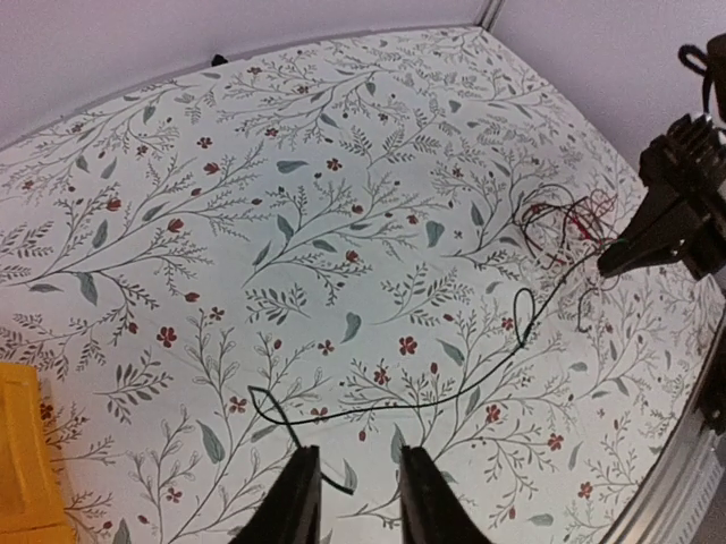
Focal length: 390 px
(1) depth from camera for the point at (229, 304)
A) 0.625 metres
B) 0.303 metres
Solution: B) 0.303 metres
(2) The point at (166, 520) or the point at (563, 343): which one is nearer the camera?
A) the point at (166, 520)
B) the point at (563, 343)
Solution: A) the point at (166, 520)
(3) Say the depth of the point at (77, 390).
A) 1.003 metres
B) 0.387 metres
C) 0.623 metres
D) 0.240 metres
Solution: D) 0.240 metres
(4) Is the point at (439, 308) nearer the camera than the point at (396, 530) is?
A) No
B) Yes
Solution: A) No
